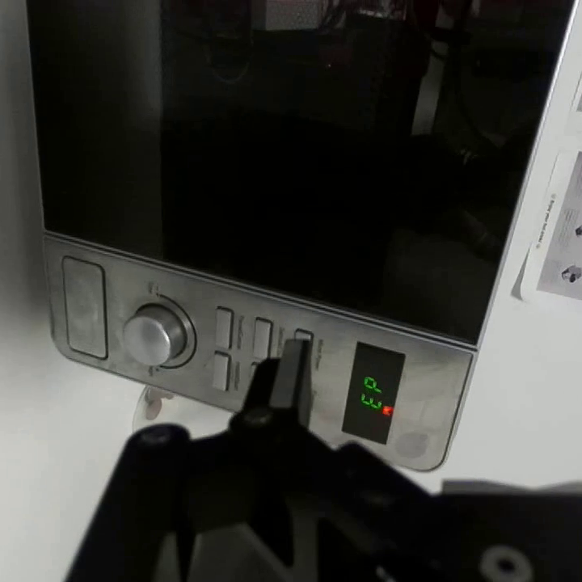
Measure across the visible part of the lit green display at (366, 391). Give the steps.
Physical size ~ 2.4 cm
Edge pixels: (349, 388), (396, 398)
Apparent size = sqrt((396 - 349)**2 + (398 - 388)**2) = 48 px
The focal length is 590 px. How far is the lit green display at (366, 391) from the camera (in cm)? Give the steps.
Distance = focal length * physical size / apparent size = 590 * 2.4 / 48 = 29.5 cm
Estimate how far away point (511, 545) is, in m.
0.077
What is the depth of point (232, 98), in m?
0.266
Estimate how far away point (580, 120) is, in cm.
62.3
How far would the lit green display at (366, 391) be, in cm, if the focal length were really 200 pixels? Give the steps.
Distance = focal length * physical size / apparent size = 200 * 2.4 / 48 = 10.0 cm
